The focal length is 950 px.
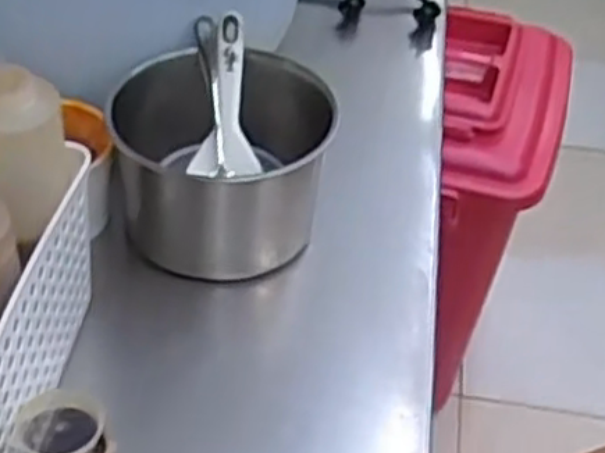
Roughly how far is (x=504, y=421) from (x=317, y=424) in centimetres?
119.8

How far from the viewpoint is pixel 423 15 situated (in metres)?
1.091

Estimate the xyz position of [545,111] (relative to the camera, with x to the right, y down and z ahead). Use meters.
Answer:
(0.375, -0.177, 1.548)

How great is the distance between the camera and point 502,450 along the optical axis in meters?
1.775

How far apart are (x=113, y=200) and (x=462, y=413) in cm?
116.1

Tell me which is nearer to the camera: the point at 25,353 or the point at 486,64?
the point at 25,353

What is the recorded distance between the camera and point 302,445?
0.652m

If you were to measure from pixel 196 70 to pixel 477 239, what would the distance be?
27.66 inches

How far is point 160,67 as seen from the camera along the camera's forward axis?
2.560ft

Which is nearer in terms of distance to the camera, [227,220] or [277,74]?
[227,220]

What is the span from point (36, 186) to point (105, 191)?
165mm

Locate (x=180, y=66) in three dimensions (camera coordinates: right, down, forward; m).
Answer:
(-0.102, -0.133, 0.791)

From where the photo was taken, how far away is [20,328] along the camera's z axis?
54.9 cm

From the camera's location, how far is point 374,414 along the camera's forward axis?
683 millimetres

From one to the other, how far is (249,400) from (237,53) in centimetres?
28.2

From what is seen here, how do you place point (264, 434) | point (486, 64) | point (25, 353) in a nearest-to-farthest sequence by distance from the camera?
point (25, 353)
point (264, 434)
point (486, 64)

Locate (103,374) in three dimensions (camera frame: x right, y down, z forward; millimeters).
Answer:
(-141, 105, 664)

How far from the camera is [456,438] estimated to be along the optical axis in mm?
1768

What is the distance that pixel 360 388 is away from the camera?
703 mm

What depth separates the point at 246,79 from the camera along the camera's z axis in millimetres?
816

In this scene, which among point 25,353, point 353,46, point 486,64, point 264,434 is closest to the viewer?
point 25,353

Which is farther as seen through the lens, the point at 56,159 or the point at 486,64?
the point at 486,64

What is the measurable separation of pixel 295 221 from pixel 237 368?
0.411ft
